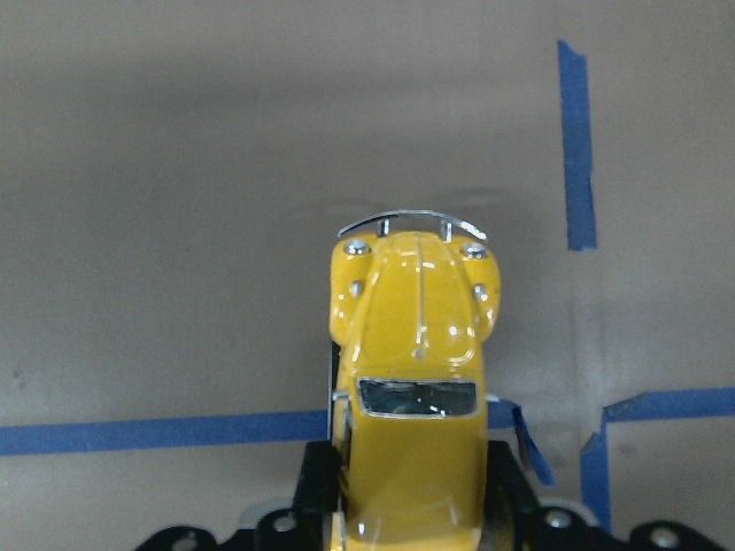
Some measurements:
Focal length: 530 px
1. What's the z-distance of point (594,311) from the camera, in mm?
about 192 mm
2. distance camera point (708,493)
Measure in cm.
about 19.2 cm
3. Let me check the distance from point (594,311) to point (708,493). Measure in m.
about 0.078 m
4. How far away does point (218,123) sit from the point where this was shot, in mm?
about 191 mm
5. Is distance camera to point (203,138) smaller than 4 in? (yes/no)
no
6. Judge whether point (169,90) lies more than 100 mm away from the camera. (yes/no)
yes
